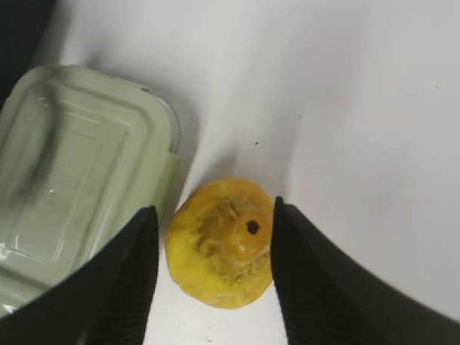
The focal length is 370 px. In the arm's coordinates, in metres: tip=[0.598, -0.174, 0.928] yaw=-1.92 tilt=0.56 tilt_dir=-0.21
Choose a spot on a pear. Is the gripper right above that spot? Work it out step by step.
Pear: at (220, 242)
Going straight down, the gripper lands at: (224, 216)
Offset right in the image ~ -0.002 m
Offset up in the image ~ -0.012 m
Image right, in the arm's axes = (cos(yaw), sin(yaw)) = (cos(-1.92), sin(-1.92)) = (-0.342, -0.940)
Image up, in the arm's axes = (-sin(yaw), cos(yaw)) = (0.940, -0.342)
Move = offset right * image right + offset up * image up = -0.002 * (-0.342, -0.940) + (-0.012) * (0.940, -0.342) = (-0.011, 0.006) m
New position = tip + move = (0.598, -0.174) + (-0.011, 0.006) = (0.587, -0.168) m
Distance to move = sqrt((-0.011)**2 + 0.006**2) = 0.013 m
Lined up (within 0.02 m)? 0.013 < 0.02, so yes
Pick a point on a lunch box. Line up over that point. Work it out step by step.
Lunch box: at (73, 186)
Going straight down, the gripper lands at: (224, 216)
Offset right in the image ~ -0.085 m
Offset up in the image ~ 0.016 m
Image right, in the arm's axes = (cos(yaw), sin(yaw)) = (cos(-1.92), sin(-1.92)) = (-0.342, -0.940)
Image up, in the arm's axes = (-sin(yaw), cos(yaw)) = (0.940, -0.342)
Move = offset right * image right + offset up * image up = -0.085 * (-0.342, -0.940) + 0.016 * (0.940, -0.342) = (0.044, 0.074) m
New position = tip + move = (0.598, -0.174) + (0.044, 0.074) = (0.642, -0.100) m
Distance to move = sqrt(0.044**2 + 0.074**2) = 0.086 m
Lined up already (within 0.02 m)? 0.086 >= 0.02, so no
